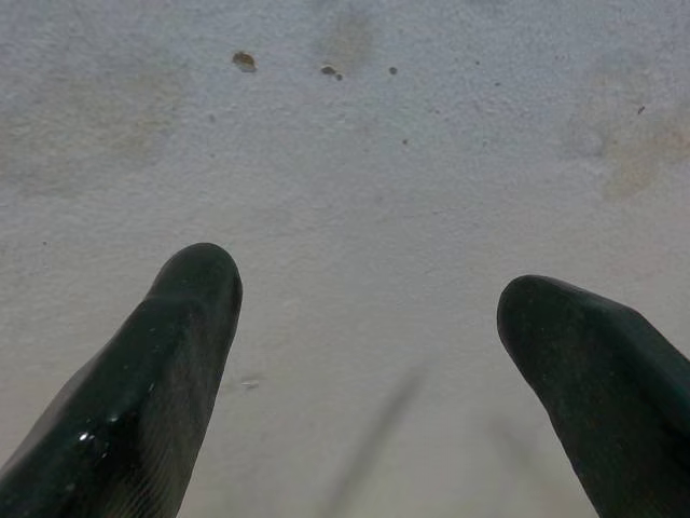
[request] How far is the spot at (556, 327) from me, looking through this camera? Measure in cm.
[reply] 8.2 centimeters
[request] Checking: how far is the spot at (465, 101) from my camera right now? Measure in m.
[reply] 0.183 meters
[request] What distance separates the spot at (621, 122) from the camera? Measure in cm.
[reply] 21.1 centimeters
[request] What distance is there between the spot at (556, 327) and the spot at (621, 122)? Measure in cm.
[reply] 17.8 centimeters
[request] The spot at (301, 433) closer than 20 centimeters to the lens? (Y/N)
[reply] N
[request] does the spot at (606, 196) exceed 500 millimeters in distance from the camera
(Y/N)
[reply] N
